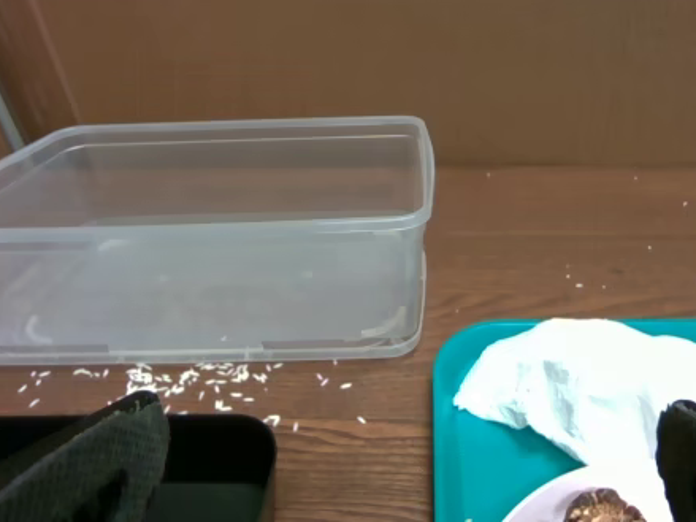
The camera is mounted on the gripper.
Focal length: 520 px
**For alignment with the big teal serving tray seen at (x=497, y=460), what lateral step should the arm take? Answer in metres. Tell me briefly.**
About 0.043 meters to the right.

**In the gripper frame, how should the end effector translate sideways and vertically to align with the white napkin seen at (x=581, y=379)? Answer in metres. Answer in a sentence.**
You'd move 0.085 meters to the right and 0.109 meters down.

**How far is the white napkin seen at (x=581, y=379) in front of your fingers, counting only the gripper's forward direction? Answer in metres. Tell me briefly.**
0.134 meters.

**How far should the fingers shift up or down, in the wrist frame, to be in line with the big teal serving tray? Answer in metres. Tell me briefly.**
Just 0.151 meters down.

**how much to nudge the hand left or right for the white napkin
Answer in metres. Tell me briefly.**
Around 0.085 meters to the right.

